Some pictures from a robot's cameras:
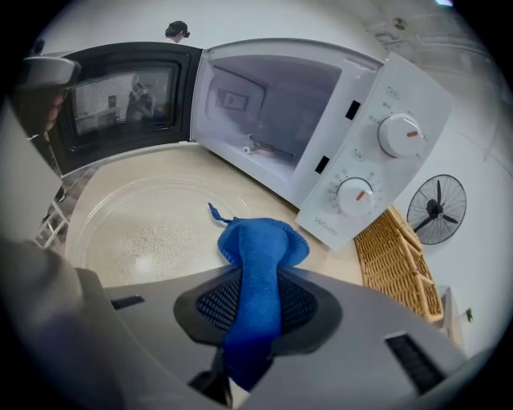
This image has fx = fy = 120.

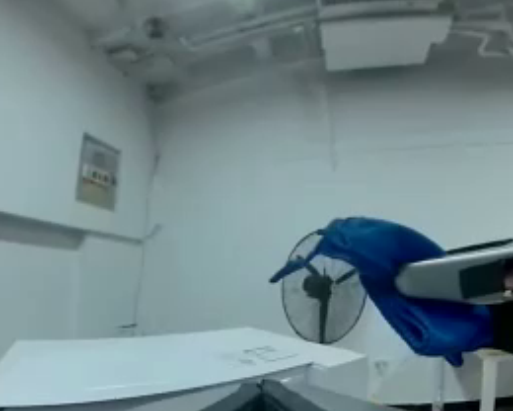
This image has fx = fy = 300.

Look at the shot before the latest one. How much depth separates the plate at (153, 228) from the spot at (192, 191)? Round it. 7 cm.
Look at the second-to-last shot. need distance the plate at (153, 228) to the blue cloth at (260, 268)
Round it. 14 cm.
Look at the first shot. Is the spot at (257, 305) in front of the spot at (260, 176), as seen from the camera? Yes.
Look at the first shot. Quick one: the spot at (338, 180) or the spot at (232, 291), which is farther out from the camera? The spot at (338, 180).
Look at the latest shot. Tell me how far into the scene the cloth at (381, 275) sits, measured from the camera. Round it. 21 cm.
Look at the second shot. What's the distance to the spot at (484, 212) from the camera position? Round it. 207 cm.
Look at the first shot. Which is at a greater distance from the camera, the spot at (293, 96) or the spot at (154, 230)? The spot at (293, 96).
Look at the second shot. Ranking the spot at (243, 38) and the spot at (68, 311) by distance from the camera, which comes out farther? The spot at (243, 38).
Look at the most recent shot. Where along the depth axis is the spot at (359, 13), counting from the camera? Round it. 197 cm.
